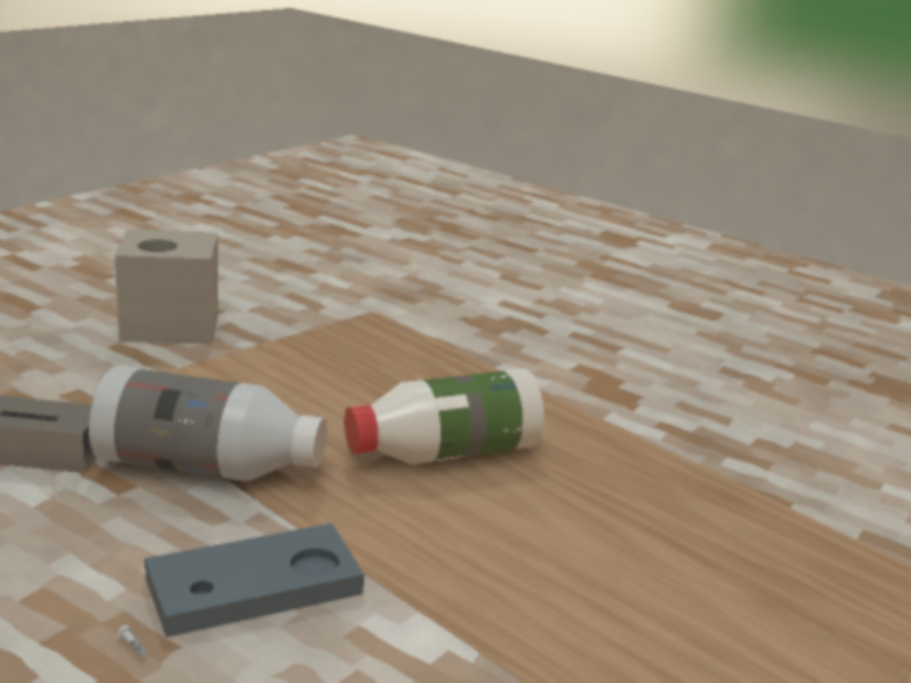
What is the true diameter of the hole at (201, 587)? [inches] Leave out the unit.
0.5

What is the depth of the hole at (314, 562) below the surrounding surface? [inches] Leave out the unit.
0.2

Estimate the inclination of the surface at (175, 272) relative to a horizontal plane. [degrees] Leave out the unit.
90

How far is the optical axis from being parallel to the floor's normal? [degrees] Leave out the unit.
66

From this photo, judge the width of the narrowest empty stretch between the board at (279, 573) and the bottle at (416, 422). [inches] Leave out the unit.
2.8

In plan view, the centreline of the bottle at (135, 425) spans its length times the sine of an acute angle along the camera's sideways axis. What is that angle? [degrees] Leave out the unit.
82

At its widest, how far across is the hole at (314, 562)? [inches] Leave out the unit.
1.0

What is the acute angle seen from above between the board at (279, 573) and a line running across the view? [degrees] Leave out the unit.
24

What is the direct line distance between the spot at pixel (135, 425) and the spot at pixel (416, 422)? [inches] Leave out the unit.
6.5

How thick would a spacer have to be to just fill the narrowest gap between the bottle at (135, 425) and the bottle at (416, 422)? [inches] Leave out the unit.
0.6

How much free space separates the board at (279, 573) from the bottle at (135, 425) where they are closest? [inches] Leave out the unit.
2.0

